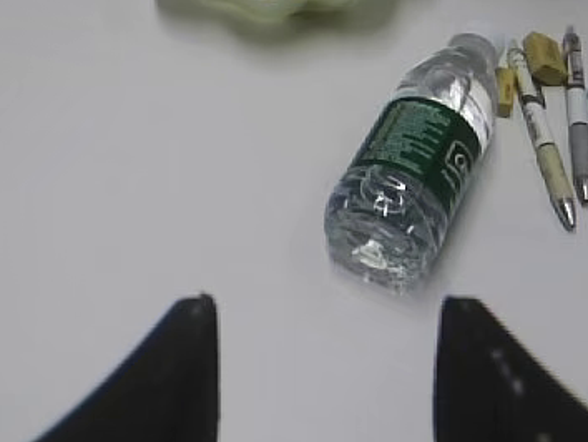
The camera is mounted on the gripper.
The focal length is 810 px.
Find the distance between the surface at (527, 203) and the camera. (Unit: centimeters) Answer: It's about 44.4 cm away.
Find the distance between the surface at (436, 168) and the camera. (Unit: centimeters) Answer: It's about 39.2 cm away.
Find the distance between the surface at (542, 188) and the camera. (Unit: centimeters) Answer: It's about 45.0 cm away.
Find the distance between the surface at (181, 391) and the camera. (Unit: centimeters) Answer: It's about 9.6 cm away.
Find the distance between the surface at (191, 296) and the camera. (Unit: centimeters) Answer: It's about 40.6 cm away.
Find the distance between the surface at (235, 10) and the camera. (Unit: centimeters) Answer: It's about 51.8 cm away.
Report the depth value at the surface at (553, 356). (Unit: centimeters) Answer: The camera is 39.1 cm from the surface at (553, 356).
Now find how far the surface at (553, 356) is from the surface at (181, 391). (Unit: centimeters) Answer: They're about 32.7 cm apart.
